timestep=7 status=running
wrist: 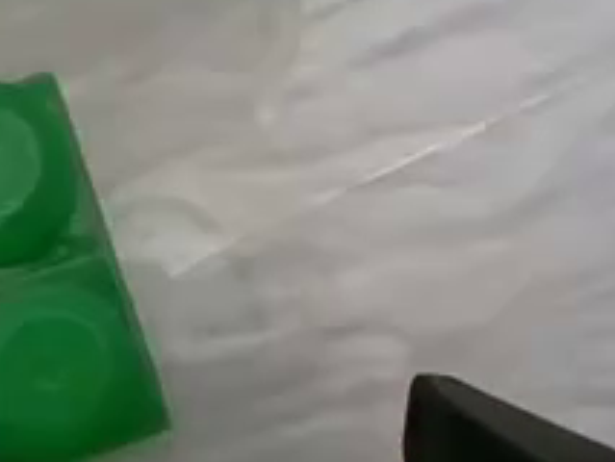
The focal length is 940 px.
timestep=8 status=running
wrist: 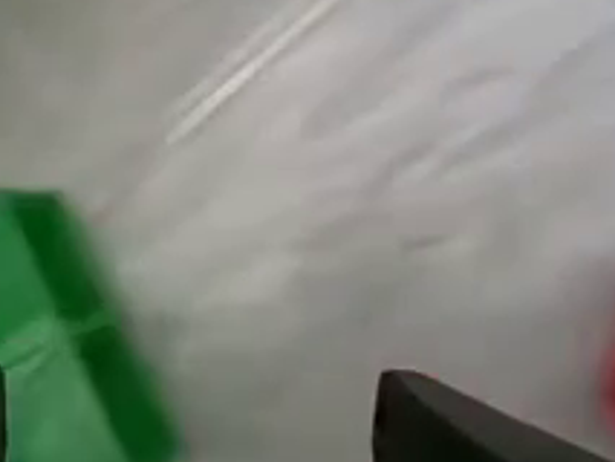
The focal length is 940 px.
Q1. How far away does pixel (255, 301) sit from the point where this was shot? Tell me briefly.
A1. 20.9 cm, roughly.

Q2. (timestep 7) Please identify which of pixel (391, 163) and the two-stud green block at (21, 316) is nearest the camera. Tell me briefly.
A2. It's the two-stud green block at (21, 316).

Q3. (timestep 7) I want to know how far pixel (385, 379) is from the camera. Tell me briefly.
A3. About 18.8 cm from the camera.

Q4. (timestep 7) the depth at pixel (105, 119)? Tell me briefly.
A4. About 17.9 cm.

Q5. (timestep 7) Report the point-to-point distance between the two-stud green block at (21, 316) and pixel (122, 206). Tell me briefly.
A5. Roughly 4.8 cm.

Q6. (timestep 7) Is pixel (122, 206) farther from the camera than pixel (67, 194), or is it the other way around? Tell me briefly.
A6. I'd go with pixel (122, 206).

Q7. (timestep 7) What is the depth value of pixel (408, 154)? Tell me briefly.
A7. Roughly 19.2 cm from the viewpoint.

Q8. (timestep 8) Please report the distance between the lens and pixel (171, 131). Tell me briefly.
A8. Estimated at 20.9 cm.

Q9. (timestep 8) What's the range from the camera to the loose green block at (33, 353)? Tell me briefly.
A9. The camera is 17.8 cm from the loose green block at (33, 353).

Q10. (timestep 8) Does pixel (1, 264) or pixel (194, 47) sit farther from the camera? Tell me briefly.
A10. Pixel (194, 47) is the farther one.

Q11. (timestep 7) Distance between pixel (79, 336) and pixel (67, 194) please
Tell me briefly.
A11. ~2.3 cm

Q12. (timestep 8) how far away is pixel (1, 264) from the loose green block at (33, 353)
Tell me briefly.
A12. Roughly 1.9 cm in a straight line.

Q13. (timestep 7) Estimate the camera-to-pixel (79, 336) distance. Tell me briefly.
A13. Approximately 13.4 cm.

